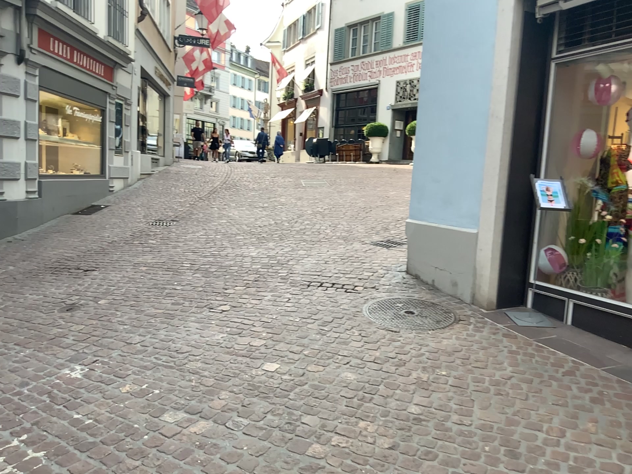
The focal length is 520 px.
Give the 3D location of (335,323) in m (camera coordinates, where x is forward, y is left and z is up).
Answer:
(3.88, -0.19, -0.64)

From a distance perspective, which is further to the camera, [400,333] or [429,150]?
[429,150]

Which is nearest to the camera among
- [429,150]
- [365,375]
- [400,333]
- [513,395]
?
[513,395]

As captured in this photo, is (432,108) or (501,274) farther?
(432,108)

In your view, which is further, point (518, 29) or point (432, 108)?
point (432, 108)

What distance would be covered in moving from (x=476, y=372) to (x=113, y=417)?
2.04 m

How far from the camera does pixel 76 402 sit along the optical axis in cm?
278

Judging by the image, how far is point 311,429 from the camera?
2482 millimetres

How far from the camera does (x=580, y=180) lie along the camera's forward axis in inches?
176

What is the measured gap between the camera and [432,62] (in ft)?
15.8

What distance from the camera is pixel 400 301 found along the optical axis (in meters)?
4.44

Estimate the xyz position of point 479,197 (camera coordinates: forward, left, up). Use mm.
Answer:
(4426, -1425, 337)

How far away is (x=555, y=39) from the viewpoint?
407 cm

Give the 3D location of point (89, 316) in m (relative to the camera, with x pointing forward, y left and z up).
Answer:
(4.16, 1.77, -0.63)

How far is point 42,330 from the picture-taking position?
385cm

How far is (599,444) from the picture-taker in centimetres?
239

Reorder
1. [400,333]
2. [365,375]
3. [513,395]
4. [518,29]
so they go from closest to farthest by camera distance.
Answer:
[513,395], [365,375], [400,333], [518,29]

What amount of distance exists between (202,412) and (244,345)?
85 cm

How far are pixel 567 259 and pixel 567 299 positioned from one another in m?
0.41

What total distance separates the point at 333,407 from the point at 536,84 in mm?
3059

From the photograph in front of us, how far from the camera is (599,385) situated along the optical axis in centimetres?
298

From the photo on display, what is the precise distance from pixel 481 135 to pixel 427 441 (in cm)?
285

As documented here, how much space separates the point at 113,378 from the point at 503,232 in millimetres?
3157
